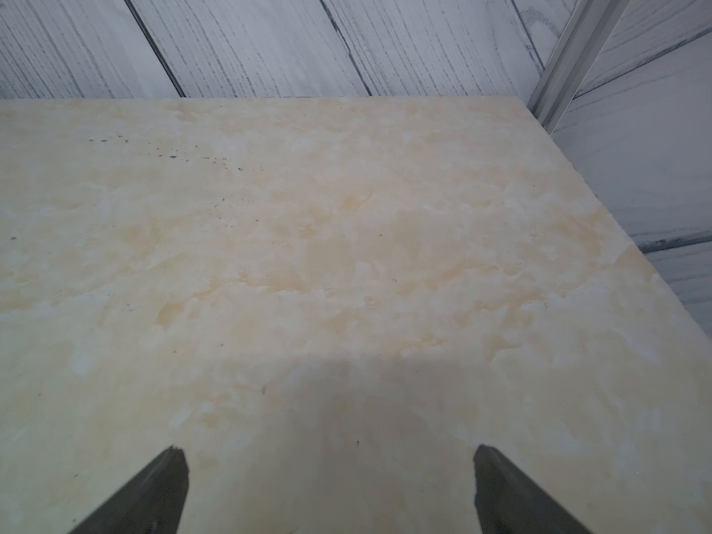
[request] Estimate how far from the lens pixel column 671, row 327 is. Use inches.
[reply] Estimated at 8.9 inches.
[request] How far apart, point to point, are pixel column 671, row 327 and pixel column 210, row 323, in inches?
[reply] 12.6 inches or so.
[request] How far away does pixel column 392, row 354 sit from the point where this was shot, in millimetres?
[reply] Pixel column 392, row 354 sits about 195 millimetres away.
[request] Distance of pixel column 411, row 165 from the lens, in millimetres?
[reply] It's about 326 millimetres away.
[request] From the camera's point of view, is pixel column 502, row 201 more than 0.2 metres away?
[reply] yes
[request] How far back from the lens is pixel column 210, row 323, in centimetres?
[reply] About 19.6 centimetres.
